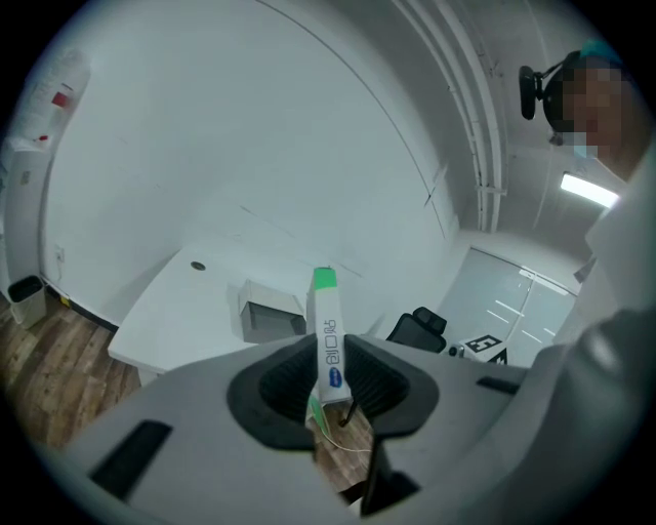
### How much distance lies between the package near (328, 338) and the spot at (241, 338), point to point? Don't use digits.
forty-one centimetres

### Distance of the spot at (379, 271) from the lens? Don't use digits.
one hundred thirty-four centimetres

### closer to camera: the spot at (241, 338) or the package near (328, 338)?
the package near (328, 338)

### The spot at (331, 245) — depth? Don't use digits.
ninety-nine centimetres

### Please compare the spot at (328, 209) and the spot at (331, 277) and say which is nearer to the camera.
the spot at (331, 277)

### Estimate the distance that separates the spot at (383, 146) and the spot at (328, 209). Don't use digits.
sixty-four centimetres

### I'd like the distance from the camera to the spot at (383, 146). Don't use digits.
ninety-one centimetres

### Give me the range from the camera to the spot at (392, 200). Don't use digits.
one hundred twelve centimetres

